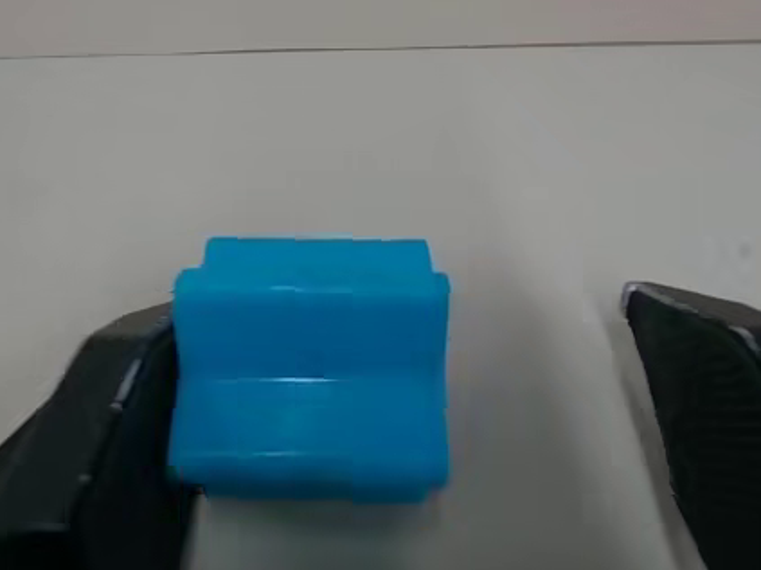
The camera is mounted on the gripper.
**Question:** What is the distance between the camera and the blue block at column 312, row 365?
**Answer:** About 8.4 cm

**Question:** Check whether the blue block at column 312, row 365 measures more than 1.3 cm from side to side. Write 1 for yes and 0 for no.
**Answer:** 1

